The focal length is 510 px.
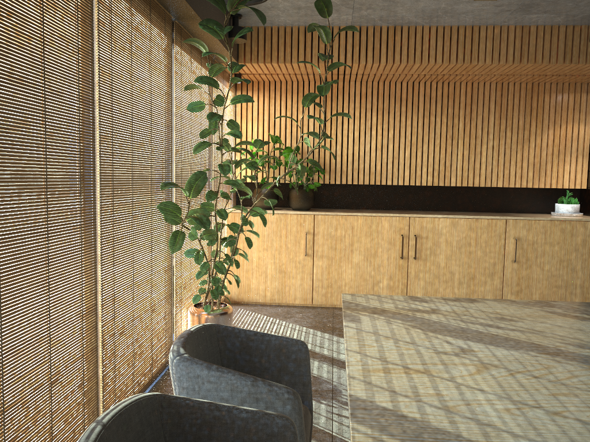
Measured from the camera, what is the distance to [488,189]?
23.9 feet

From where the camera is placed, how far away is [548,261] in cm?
653

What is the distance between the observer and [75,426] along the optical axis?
289 cm

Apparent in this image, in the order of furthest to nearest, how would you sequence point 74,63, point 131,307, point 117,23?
1. point 131,307
2. point 117,23
3. point 74,63

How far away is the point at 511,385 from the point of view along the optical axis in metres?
1.97

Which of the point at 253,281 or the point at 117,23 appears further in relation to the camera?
the point at 253,281

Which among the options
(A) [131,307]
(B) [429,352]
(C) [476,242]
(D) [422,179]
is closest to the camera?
(B) [429,352]

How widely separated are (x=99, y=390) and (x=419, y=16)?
15.8 feet

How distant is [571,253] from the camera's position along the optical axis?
6.50 meters

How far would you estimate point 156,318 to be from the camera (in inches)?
165

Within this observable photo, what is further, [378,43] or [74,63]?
[378,43]

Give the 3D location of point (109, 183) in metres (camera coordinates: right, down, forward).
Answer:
(-1.18, -0.24, 3.26)

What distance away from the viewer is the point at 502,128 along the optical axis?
702cm

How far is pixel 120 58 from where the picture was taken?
337 centimetres

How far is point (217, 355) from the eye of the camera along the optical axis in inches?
107

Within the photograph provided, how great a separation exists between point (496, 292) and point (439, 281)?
0.74 meters

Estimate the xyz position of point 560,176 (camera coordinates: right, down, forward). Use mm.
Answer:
(3642, -605, 7014)

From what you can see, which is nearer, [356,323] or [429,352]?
[429,352]

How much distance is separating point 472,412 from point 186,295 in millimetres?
3741

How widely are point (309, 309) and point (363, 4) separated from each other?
146 inches

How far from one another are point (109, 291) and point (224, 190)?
3.48m

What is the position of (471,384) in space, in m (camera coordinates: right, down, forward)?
(0.68, 0.63, 1.98)

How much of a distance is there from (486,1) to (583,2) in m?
0.96
